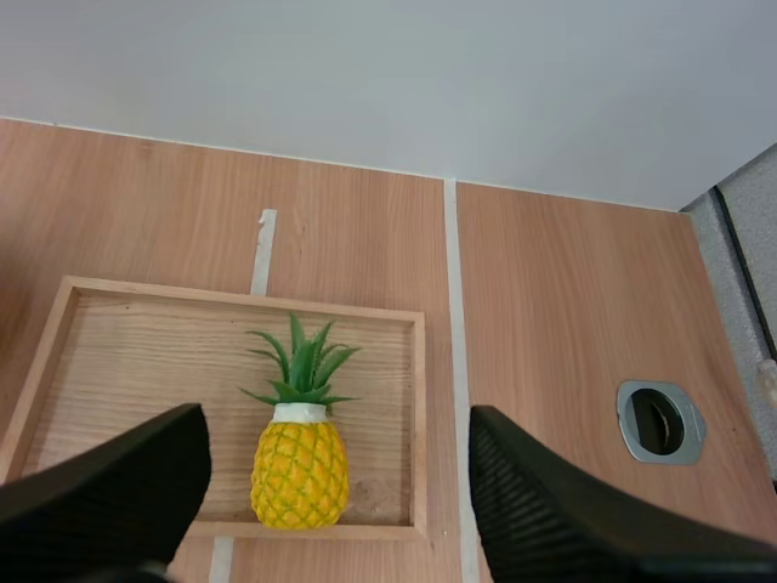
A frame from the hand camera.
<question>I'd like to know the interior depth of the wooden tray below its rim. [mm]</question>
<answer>15</answer>
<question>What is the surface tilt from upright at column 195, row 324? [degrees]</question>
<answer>89</answer>
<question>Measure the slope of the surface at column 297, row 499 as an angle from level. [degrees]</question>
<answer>13</answer>
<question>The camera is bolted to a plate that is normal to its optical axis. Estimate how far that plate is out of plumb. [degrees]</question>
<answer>63</answer>
